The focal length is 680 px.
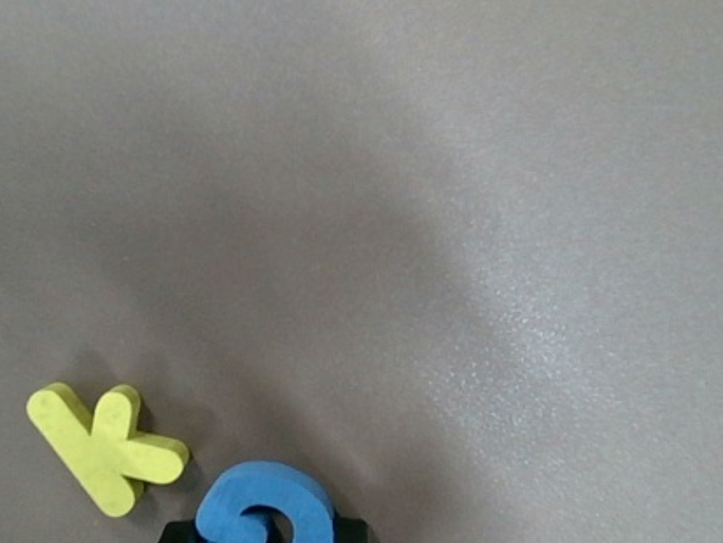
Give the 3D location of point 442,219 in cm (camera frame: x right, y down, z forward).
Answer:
(1.7, -1.1, 15.0)

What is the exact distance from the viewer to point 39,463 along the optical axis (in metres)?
0.149

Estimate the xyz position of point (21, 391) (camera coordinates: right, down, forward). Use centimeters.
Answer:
(-7.8, 2.7, 14.9)

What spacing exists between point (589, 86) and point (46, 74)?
0.384 ft

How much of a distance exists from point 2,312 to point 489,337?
0.360 feet

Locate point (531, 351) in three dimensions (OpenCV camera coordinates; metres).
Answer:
(0.037, 0.018, 0.152)

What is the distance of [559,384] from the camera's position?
15.3 centimetres

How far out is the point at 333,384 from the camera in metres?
0.151

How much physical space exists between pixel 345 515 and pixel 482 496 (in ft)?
0.103

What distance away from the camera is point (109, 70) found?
0.146m

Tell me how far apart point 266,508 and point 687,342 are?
0.099 m

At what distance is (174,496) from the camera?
15.1 centimetres

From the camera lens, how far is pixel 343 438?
15.2 centimetres

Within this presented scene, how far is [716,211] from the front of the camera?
152 millimetres

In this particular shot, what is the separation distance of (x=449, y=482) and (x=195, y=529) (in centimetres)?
5.8

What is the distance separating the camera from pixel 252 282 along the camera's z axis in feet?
0.490

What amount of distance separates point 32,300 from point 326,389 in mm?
70

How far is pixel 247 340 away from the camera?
0.492 feet
